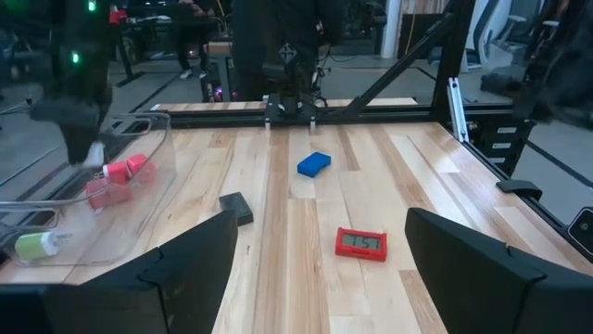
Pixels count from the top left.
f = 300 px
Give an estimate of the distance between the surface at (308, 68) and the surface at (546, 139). Approximately 2.804 m.
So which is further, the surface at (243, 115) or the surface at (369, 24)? The surface at (369, 24).
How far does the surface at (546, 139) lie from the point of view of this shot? Approximately 2.532 m.
